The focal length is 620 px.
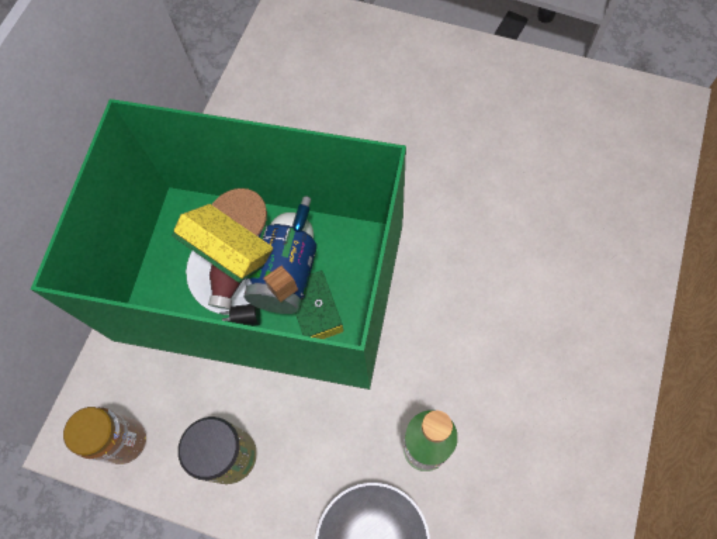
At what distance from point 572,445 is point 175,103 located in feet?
3.875

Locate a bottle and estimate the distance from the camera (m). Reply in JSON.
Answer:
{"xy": [429, 444], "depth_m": 0.649}

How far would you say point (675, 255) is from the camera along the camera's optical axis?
36.12 inches

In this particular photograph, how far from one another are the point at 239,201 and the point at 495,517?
1.760ft

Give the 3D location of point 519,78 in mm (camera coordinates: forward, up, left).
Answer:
(1050, 325, -274)

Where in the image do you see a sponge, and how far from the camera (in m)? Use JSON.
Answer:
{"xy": [315, 315], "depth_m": 0.865}

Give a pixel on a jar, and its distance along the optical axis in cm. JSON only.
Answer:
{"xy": [287, 256], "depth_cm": 79.4}

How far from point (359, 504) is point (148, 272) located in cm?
46.0

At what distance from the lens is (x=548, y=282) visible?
91.2 cm

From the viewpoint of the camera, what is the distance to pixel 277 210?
0.974 meters

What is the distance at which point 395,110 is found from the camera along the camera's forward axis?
103.7 cm

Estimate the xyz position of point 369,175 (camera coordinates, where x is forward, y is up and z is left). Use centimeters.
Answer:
(83.0, 12.6, -1.5)

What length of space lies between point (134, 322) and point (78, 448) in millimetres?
159

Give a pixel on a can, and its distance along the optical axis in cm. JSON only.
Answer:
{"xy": [217, 451], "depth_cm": 73.8}

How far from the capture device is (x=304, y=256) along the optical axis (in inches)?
31.82

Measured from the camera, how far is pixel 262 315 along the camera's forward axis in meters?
0.911

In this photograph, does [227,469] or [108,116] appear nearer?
[227,469]

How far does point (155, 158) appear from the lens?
91.4 cm

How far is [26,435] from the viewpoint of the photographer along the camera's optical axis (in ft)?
4.322

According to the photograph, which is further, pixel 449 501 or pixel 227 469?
pixel 449 501
